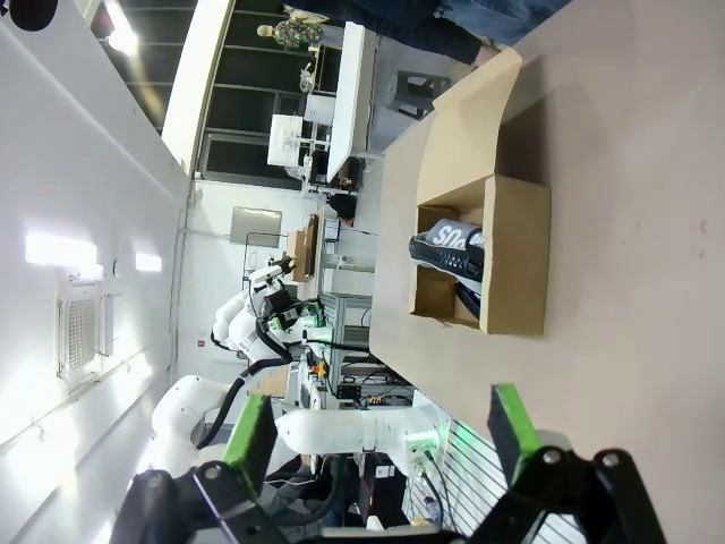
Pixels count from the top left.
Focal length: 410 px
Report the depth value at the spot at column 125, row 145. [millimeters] ~3110 millimeters
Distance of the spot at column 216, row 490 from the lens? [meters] ~0.093 meters
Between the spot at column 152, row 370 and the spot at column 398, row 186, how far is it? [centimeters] ~458.3 centimeters
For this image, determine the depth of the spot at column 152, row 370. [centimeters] ~450.5 centimeters
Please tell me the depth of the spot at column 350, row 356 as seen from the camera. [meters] ~2.596 meters
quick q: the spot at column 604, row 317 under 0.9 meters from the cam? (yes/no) yes
